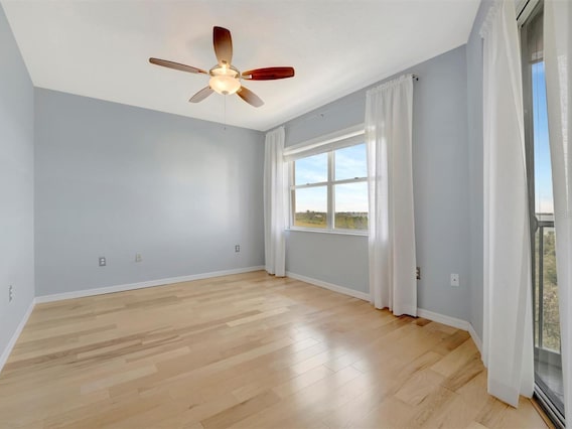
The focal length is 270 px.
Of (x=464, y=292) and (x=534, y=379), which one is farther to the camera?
(x=464, y=292)

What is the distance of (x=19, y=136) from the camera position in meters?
2.46

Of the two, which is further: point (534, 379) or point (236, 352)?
point (236, 352)

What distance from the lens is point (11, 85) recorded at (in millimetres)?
2181

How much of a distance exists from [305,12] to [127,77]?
211 centimetres

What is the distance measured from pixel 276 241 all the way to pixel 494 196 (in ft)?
10.9

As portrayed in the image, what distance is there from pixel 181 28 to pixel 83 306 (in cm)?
313

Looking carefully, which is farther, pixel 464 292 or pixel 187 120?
pixel 187 120

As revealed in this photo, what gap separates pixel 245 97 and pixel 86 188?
2.52 m

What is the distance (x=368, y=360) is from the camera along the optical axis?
198 centimetres

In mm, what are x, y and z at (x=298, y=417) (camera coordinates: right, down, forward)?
(61, 1059, 1406)

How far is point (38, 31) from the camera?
2135mm

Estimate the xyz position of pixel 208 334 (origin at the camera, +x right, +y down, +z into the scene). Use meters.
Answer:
(-0.70, 1.08, 2.37)

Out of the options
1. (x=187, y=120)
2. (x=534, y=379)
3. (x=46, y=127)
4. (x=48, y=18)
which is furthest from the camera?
(x=187, y=120)

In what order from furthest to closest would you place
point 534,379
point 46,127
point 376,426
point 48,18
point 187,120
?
point 187,120 → point 46,127 → point 48,18 → point 534,379 → point 376,426

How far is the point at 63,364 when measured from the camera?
1.87 meters

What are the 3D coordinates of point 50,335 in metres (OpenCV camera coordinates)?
(-2.10, 1.08, 2.29)

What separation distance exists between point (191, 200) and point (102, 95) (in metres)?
1.84

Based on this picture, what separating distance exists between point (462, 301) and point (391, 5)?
2.52 m

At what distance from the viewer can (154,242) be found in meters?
3.96

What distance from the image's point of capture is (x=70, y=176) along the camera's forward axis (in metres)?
3.35

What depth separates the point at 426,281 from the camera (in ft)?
9.09

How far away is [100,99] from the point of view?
11.5 feet
